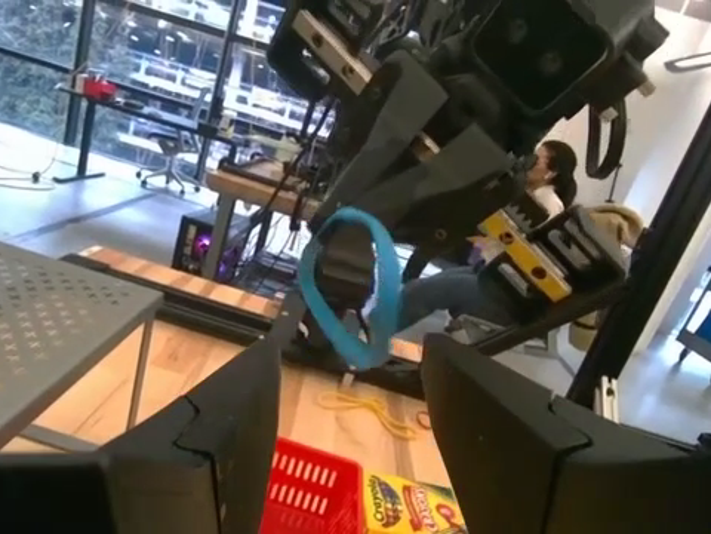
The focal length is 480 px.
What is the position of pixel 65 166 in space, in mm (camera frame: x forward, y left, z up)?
(4050, 2578, 893)

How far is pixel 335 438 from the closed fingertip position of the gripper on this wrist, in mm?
433

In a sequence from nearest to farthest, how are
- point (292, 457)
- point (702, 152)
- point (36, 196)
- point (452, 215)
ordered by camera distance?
point (452, 215)
point (292, 457)
point (702, 152)
point (36, 196)

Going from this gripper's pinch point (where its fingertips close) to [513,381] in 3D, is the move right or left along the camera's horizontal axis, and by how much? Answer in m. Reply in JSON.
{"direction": "right", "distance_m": 0.025}

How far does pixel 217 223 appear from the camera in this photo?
6.576 ft

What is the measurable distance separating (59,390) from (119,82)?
4.501 metres

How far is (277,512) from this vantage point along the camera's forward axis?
380mm

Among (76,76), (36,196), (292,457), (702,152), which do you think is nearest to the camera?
(292,457)

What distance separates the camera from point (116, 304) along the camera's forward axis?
303 millimetres

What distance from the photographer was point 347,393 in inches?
23.83

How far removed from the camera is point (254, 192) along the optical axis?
192.0cm

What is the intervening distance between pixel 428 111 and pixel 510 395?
136 mm

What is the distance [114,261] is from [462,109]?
685 mm

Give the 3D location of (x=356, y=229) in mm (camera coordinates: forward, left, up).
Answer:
(157, 0, 12)

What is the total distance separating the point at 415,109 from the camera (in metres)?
0.187

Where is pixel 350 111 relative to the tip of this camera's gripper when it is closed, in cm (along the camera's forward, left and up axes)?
(9.9, 0.3, 8.7)

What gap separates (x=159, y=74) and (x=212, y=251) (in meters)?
2.648

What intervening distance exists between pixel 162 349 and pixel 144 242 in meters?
2.857

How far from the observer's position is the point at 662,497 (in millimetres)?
46

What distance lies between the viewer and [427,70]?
206 mm

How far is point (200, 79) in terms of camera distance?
153.95 inches

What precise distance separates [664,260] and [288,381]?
1.545 feet

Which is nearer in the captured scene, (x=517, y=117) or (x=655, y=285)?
(x=517, y=117)

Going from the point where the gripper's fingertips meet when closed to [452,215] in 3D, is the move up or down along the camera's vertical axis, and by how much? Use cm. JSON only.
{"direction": "up", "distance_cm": 4.1}

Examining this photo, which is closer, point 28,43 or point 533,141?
point 533,141

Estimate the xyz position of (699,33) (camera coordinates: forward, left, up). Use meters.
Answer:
(3.783, -2.547, 1.735)
